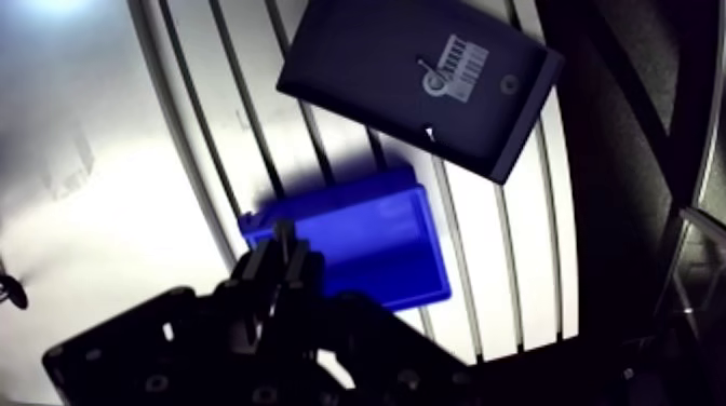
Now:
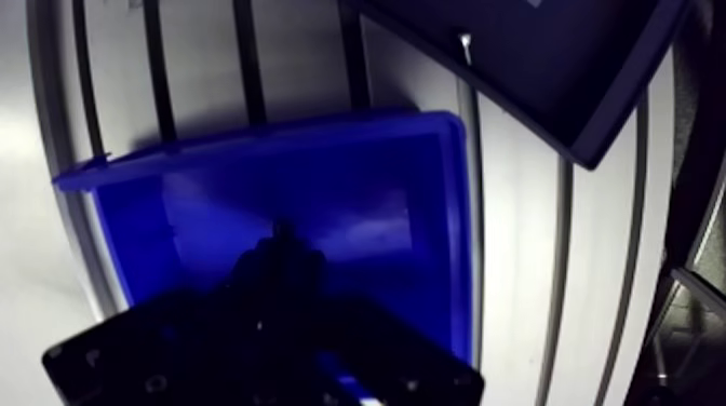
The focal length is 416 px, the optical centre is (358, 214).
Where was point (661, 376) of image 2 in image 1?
[687, 310]
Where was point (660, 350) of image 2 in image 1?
[682, 285]
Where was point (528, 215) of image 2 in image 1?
[480, 209]
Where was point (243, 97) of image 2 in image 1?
[320, 171]
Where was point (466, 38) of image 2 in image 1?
[429, 130]
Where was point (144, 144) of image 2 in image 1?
[265, 201]
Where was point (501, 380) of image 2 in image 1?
[487, 304]
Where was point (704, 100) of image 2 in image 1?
[686, 51]
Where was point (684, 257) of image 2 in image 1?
[690, 197]
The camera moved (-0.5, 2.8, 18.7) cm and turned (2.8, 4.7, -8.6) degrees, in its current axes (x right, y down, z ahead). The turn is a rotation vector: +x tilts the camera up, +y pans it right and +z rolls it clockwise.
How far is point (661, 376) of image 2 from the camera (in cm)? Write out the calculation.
Same point in image 1: (687, 310)
Lens distortion: too large to triangulate
Estimated depth ≈ 141.2 cm
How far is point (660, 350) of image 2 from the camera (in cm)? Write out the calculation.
Same point in image 1: (682, 285)
Lens distortion: too large to triangulate
Estimated depth ≈ 136.1 cm
